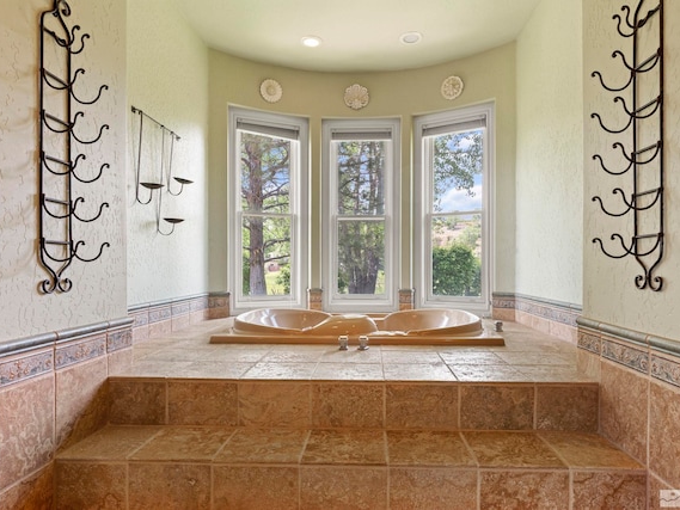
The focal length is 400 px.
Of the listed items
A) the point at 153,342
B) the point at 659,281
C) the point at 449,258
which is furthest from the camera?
the point at 449,258

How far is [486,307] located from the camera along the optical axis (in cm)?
315

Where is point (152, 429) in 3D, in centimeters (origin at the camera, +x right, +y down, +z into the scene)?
(-71, 66, 153)

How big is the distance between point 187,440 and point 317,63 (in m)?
2.93

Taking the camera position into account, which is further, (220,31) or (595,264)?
(220,31)

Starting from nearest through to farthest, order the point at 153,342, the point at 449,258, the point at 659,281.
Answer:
the point at 659,281 → the point at 153,342 → the point at 449,258

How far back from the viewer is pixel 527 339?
2.32 metres

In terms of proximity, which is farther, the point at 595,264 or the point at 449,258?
the point at 449,258

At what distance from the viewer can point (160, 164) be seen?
252cm

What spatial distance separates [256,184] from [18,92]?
7.36 feet

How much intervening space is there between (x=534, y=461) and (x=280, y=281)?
2499mm

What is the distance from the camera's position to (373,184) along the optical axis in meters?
3.54

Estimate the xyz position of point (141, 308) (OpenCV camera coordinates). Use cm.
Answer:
(-114, 31, 233)

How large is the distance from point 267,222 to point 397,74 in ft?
5.53

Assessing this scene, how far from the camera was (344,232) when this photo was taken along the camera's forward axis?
354cm

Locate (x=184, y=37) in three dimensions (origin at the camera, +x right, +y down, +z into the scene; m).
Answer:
(-1.07, -1.50, 2.79)

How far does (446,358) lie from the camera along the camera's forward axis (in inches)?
75.0

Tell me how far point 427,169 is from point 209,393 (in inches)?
103

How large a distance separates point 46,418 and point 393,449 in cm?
113

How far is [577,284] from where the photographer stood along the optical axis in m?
2.17

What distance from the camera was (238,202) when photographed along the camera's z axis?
11.0ft

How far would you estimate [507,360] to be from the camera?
184cm

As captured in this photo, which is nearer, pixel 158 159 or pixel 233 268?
pixel 158 159
